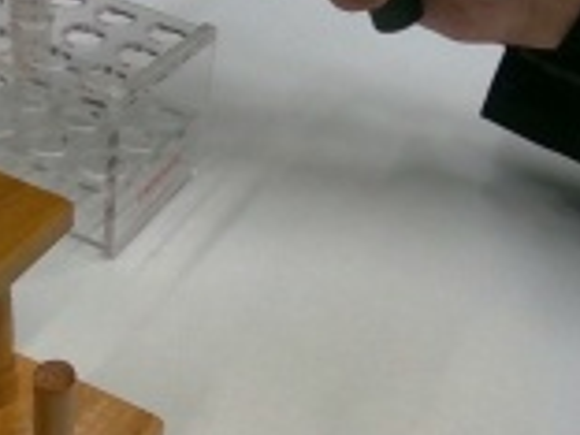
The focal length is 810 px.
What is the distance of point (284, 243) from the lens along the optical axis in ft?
1.161

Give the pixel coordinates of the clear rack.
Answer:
(98, 68)

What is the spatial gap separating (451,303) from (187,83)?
14.3cm

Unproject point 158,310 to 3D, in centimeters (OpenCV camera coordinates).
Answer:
(-5.1, 3.6, 30.6)

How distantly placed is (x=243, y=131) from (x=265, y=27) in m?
0.132

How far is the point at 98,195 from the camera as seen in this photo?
1.026 feet

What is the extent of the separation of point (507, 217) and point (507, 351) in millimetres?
96

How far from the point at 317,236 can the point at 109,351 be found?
4.53 inches

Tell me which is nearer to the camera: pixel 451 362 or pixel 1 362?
pixel 1 362

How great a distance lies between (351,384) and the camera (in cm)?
29.4

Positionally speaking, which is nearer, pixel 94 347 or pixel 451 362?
pixel 94 347

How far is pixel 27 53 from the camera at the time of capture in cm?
30.3

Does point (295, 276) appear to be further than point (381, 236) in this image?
No

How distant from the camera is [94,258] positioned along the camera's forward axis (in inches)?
12.77

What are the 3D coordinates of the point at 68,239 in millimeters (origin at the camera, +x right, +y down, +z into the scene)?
(-91, 9, 330)

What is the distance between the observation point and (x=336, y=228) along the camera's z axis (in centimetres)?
36.9

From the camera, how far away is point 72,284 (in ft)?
1.013

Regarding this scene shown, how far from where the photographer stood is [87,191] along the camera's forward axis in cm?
31.4
